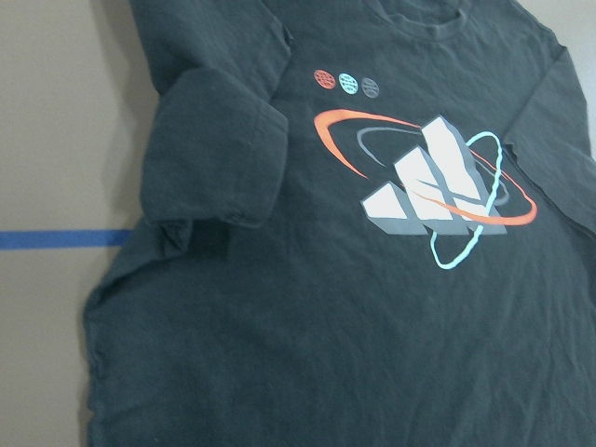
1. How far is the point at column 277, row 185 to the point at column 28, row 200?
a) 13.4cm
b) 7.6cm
a)
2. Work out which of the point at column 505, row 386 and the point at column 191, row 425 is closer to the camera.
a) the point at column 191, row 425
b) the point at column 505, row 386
a)
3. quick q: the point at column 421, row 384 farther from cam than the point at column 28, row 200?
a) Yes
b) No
a)
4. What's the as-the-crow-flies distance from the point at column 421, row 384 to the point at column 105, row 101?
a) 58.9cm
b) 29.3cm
b)
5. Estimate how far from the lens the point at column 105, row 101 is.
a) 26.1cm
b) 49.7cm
a)
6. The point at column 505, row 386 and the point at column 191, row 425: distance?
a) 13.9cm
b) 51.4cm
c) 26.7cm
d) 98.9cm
c)
